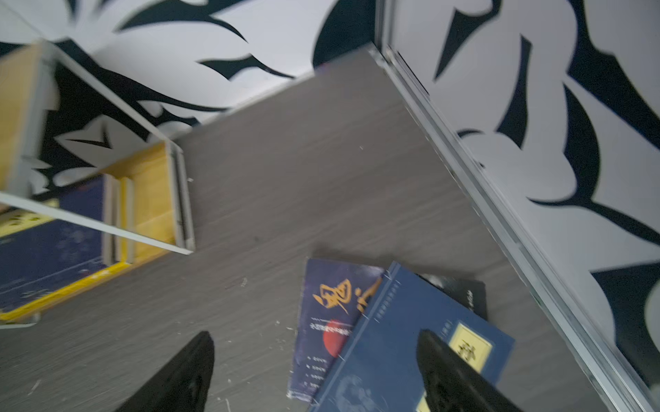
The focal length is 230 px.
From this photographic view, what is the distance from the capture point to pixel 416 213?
333 mm

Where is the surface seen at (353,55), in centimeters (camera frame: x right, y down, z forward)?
(4.6, -28.5, 47.6)

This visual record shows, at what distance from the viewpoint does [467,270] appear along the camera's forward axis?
29.8 centimetres

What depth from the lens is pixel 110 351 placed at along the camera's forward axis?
0.319m

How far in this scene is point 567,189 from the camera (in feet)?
0.893

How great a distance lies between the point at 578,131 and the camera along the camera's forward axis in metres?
0.241

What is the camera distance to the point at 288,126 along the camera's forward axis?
427 millimetres

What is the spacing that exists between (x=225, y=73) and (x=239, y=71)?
2.7 centimetres

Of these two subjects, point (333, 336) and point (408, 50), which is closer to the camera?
point (333, 336)

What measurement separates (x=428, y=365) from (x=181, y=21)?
1.631 feet

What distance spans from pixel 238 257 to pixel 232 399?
16.6cm

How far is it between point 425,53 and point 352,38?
0.150 m

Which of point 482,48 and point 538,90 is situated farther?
point 482,48

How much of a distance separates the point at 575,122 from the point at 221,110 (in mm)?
542

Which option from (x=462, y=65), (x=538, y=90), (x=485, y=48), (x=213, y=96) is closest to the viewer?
(x=538, y=90)

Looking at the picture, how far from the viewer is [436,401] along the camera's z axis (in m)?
0.082

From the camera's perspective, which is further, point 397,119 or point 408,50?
point 408,50

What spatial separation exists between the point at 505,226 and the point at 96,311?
612 millimetres

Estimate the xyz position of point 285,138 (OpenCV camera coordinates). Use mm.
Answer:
(-81, -114, 417)

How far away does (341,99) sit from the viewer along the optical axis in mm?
432

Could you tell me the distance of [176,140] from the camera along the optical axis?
1.478 feet

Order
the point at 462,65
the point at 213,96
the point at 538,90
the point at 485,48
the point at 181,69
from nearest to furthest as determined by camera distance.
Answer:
the point at 538,90, the point at 485,48, the point at 462,65, the point at 181,69, the point at 213,96

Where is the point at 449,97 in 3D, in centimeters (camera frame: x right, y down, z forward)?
(19.6, -16.8, 40.0)
